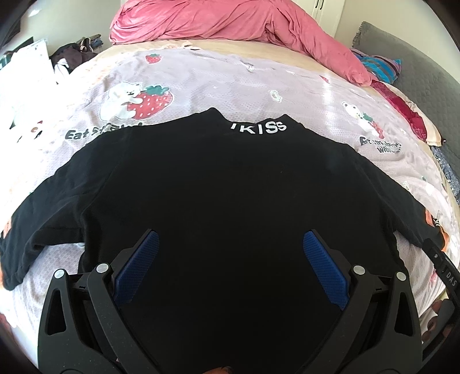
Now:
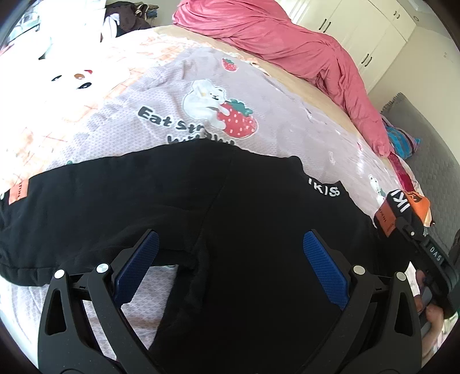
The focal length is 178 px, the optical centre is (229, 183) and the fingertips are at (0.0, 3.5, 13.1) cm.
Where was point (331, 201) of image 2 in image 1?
[275, 138]
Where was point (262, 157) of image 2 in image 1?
[165, 124]
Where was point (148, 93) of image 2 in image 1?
[73, 118]
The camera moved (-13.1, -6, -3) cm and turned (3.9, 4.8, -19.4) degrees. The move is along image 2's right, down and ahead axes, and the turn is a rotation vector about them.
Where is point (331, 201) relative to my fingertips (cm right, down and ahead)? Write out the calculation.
Match in image 1: (275, 138)
Lens distortion: too large to triangulate
Depth: about 28.9 cm
Right of the camera: about 18.9 cm
Down from the camera: about 3.4 cm
Offset = (right, down, depth) - fingertips = (18.9, 3.4, 28.9) - (0.0, 3.5, 13.1) = (18.9, -0.1, 15.8) cm
Between the fingers? no
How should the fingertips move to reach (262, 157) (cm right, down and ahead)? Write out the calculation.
Match in image 1: (165, 124)
Lens distortion: small
With the camera's turn undone = (165, 124) rotated by (-3.9, -4.8, 19.4) degrees = (171, 115)
Parallax in x = 171 - 262 = -91 px
Pixels from centre = 171 - 229 = -58 px
Depth = (focal length * move right - pixels from centre * move ahead) / parallax = (178 * (-13.1) - (-58) * (-3)) / (-91) = (-2331.8 - 174) / (-91) = -2505.8 / (-91) = 27.5 cm
Right of the camera = (x - centre x) * depth / focal length = (262 - 229) * 27.5 / 178 = 5.1 cm
Down from the camera = (y - centre y) * depth / focal length = (157 - 183) * 27.5 / 178 = -4.0 cm
Offset = (right, down, depth) - fingertips = (5.1, -4.0, 27.5) - (0.0, 3.5, 13.1) = (5.1, -7.5, 14.4) cm
Between the fingers? no
